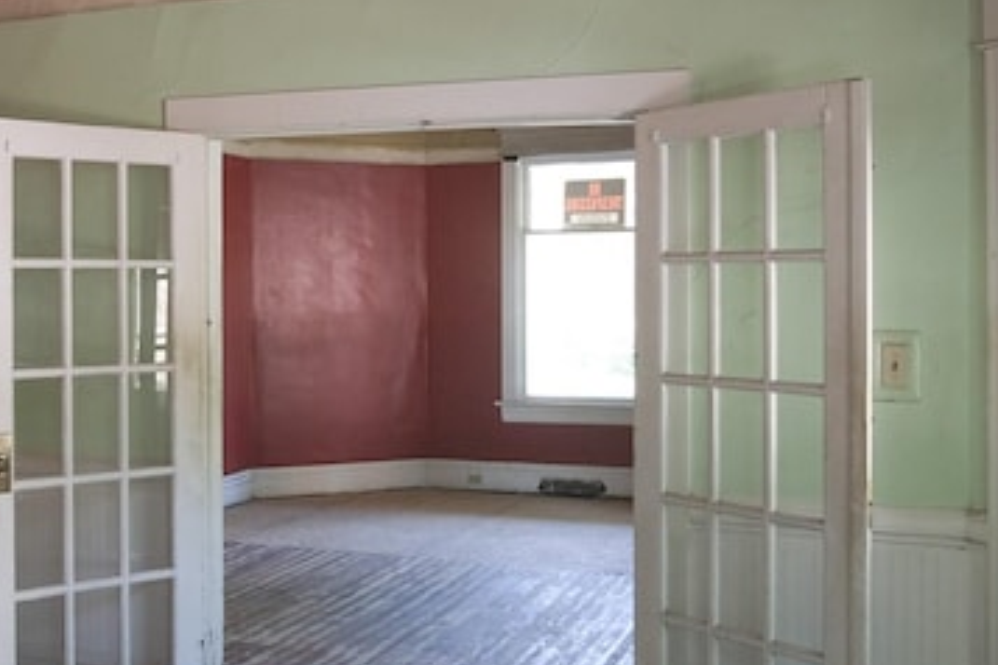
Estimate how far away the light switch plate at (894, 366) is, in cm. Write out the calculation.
Edge pixels: (895, 330), (895, 402)
Physical span ~ 20.0 cm
Apparent span = 402 - 330 = 72 px
Focal length ~ 1170 px
Distance from the camera = focal length * physical span / apparent span = 1170 * 20.0 / 72 = 325.0 cm
